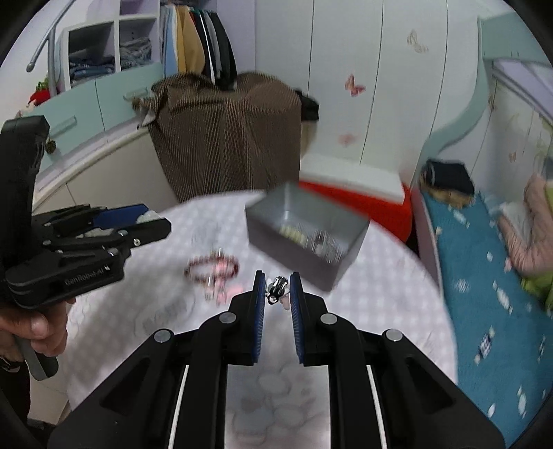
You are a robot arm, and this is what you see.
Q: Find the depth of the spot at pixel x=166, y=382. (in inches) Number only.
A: 1.7
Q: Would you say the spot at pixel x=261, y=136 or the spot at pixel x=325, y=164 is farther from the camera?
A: spot at pixel x=325, y=164
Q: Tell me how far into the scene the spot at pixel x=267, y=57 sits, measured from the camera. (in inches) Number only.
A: 39.9
